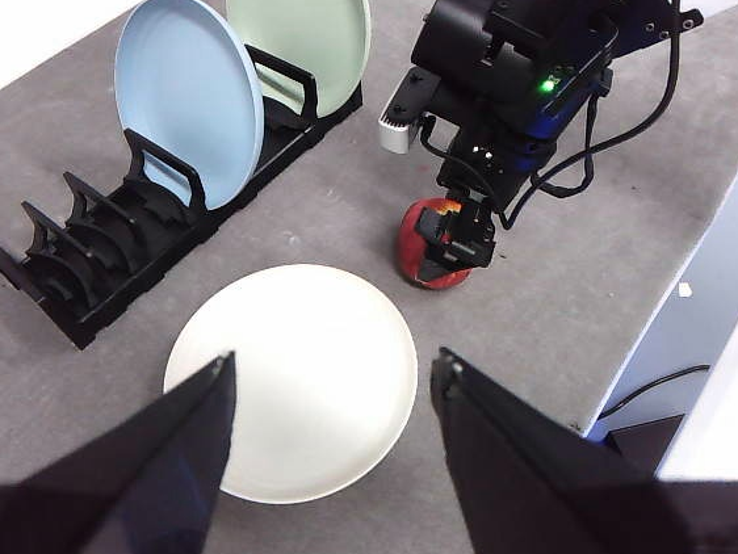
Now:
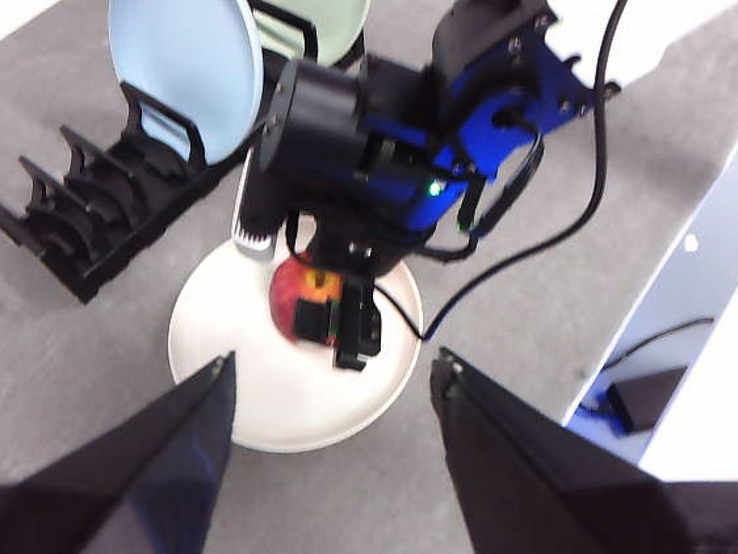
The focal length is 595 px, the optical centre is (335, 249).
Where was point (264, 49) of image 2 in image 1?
[265, 97]
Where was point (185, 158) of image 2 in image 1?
[186, 204]
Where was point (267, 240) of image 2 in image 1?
moved
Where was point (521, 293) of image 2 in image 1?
[517, 343]
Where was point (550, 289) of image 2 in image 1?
[545, 339]
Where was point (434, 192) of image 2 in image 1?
moved
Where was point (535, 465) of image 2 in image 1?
on the gripper
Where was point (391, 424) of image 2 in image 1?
[387, 476]
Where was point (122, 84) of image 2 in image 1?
[126, 131]
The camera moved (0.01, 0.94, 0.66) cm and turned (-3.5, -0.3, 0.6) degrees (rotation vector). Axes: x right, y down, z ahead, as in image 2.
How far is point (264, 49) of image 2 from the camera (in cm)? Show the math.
Same point in image 1: (265, 97)
Lens distortion: small
Corrected for the turn = (265, 97) rotated by (3.5, 0.3, -0.6) degrees = (265, 58)
Shift in y = 58 − 49 = 9 px, too small to triangulate
Depth ≈ 65.6 cm
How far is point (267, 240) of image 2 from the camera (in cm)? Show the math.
Same point in image 1: it moved, so can't triangulate
Depth ≈ 34.0 cm
